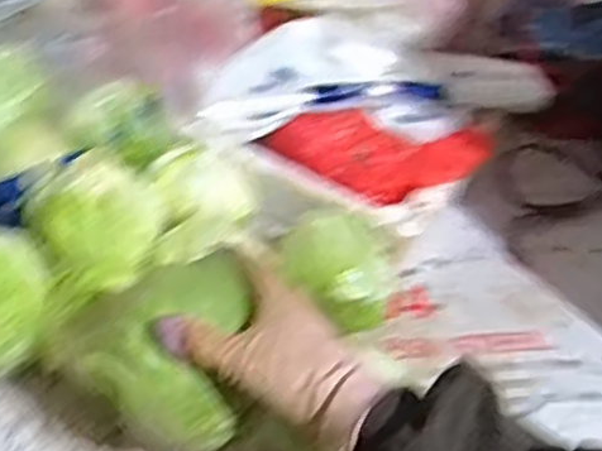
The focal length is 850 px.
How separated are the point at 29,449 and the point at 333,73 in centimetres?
49.2

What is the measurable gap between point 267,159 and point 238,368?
0.360 meters

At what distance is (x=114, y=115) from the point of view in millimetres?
773

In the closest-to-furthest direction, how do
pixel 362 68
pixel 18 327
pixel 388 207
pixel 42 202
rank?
1. pixel 18 327
2. pixel 42 202
3. pixel 388 207
4. pixel 362 68

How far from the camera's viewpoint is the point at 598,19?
919mm

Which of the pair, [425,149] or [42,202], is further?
[425,149]

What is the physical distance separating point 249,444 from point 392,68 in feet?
1.397

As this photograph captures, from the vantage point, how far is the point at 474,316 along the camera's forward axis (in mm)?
812

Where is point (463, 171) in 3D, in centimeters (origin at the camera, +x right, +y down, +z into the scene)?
(14.8, -5.2, 82.7)

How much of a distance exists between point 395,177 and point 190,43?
0.769 feet

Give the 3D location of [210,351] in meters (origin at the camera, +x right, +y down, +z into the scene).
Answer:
(-0.054, 0.075, 0.508)

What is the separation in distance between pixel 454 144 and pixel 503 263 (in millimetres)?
124

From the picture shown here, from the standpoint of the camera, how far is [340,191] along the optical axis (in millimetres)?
814

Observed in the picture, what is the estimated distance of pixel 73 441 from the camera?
2.114 ft

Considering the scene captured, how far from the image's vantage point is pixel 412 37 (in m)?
0.889

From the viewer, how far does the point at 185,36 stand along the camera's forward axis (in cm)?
79.7

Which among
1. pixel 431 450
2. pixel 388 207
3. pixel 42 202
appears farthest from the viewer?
pixel 388 207

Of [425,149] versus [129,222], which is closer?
[129,222]

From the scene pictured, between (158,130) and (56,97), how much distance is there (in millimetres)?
103

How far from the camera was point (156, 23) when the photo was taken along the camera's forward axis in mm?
780

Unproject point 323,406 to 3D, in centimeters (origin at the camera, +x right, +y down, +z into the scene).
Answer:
(1.1, 10.1, 49.7)

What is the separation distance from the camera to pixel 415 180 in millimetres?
831
